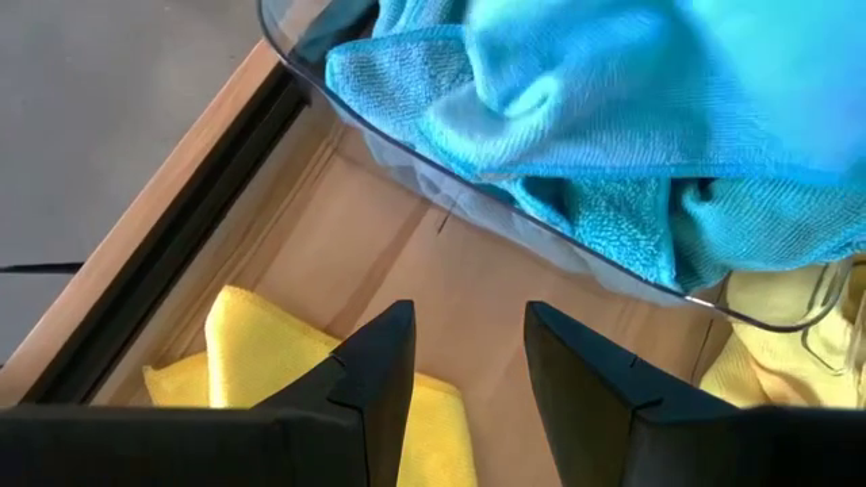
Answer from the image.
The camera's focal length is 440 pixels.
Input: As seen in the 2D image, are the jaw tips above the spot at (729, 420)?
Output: yes
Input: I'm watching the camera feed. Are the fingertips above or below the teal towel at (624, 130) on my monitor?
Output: below
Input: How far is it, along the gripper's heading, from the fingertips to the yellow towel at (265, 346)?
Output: ~9.5 centimeters
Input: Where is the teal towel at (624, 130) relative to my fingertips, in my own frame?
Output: 5.8 centimeters to the right, then 4.1 centimeters up, then 6.8 centimeters forward
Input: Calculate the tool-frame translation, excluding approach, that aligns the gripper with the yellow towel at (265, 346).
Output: 9.7 centimeters to the left, then 6.8 centimeters down
